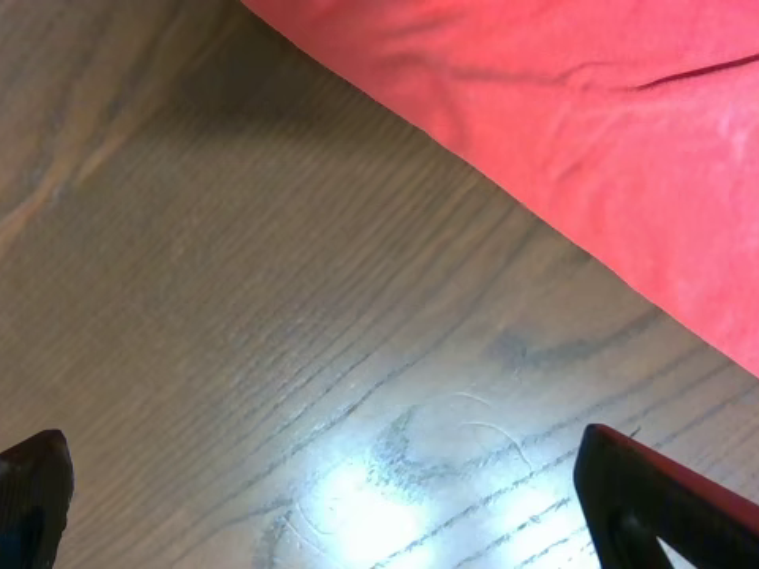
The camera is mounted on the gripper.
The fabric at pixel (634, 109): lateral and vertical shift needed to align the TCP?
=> 0.130 metres right, 0.049 metres up
